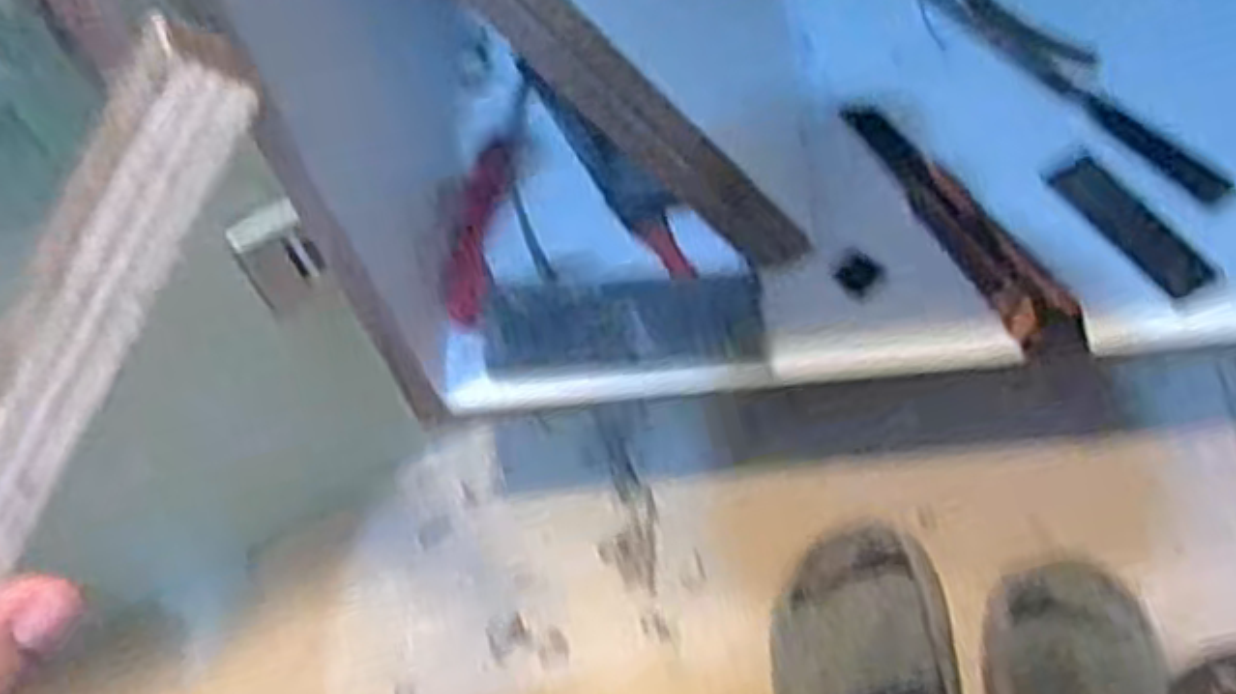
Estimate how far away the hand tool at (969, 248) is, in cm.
86.8
